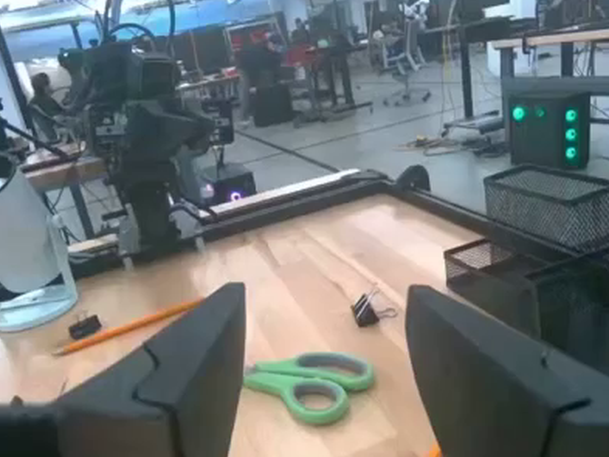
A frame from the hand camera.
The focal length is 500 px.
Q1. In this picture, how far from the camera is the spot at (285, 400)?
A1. 37.7 cm

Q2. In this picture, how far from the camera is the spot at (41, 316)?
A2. 59.3 cm

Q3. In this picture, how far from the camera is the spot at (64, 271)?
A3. 63.1 cm

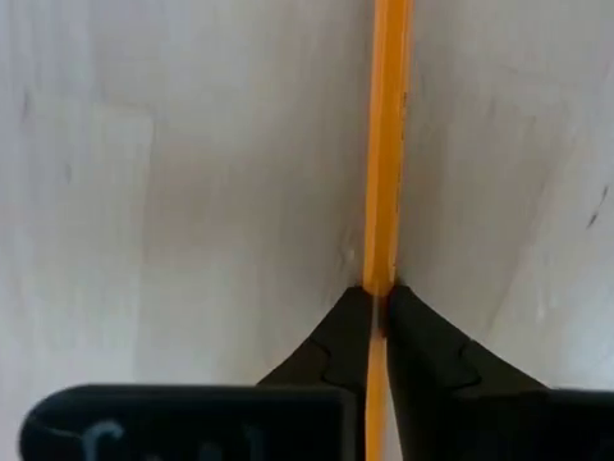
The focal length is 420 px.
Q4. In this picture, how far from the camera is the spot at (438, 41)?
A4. 7.8 cm

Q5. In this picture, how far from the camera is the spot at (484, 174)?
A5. 8.6 cm

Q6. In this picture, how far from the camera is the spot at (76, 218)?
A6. 9.6 cm

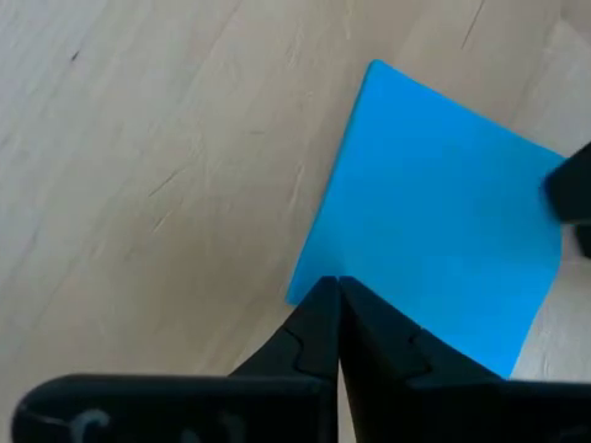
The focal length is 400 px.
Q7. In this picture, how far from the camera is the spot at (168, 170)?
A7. 9.7 cm

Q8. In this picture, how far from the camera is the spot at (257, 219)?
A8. 10.3 cm

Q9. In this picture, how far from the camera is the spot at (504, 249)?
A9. 12.6 cm

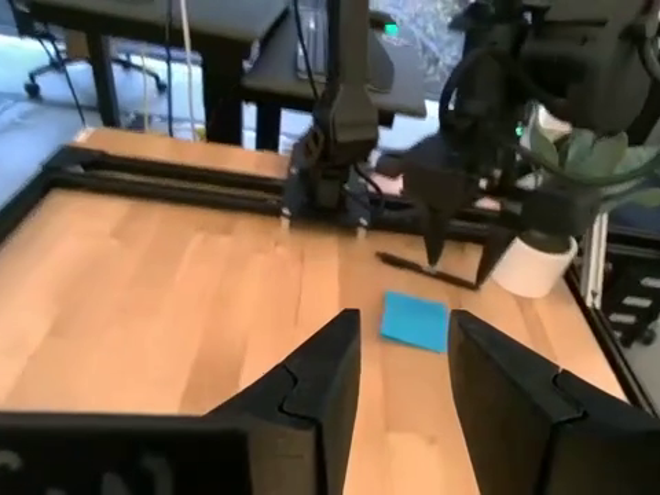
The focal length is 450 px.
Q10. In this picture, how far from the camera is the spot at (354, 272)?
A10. 57.3 cm

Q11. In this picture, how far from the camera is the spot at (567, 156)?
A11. 50.3 cm

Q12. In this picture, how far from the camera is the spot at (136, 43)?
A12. 82.5 cm

